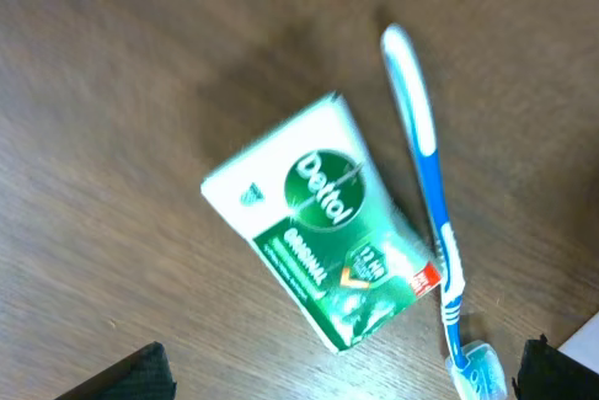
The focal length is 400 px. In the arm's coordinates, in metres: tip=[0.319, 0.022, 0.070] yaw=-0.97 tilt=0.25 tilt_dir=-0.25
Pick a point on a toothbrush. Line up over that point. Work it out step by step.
Toothbrush: at (471, 363)
Going straight down, the gripper lands at: (318, 274)
Offset right in the image ≈ 0.079 m
Offset up in the image ≈ -0.065 m
Image right, in the arm's axes = (cos(yaw), sin(yaw)) = (cos(-0.97), sin(-0.97)) = (0.565, -0.825)
Image up, in the arm's axes = (-sin(yaw), cos(yaw)) = (0.825, 0.565)
Move = offset right × image right + offset up × image up = 0.079 × (0.565, -0.825) + (-0.065) × (0.825, 0.565) = (-0.009, -0.102) m
New position = tip + move = (0.319, 0.022) + (-0.009, -0.102) = (0.310, -0.080) m
Distance to move = √((-0.009)² + (-0.102)²) = 0.102 m
Lined up to begin with (within 0.02 m)? 0.102 ≥ 0.02, so no
